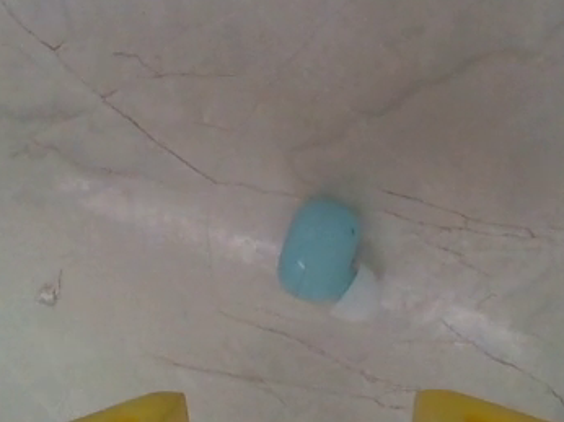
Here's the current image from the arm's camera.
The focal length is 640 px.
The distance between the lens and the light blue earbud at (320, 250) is 125 mm.
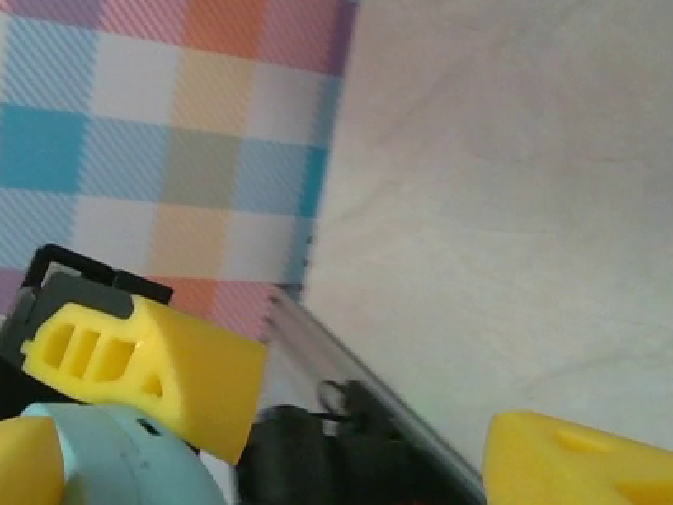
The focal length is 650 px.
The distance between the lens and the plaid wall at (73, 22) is 613 mm.
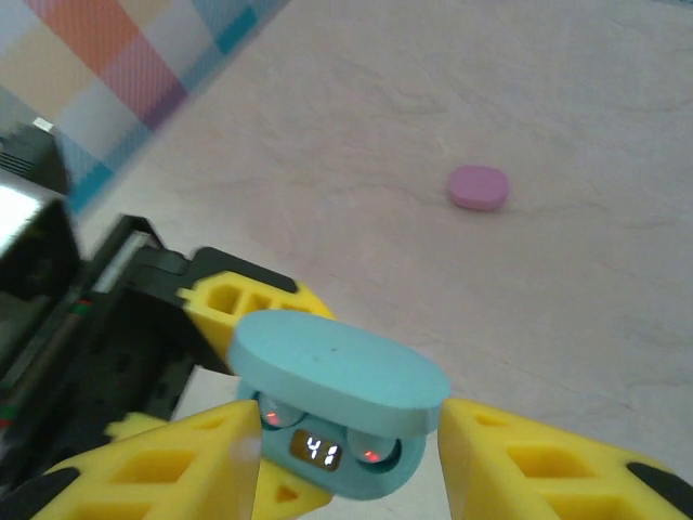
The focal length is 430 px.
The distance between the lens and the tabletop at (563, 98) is 466 mm.
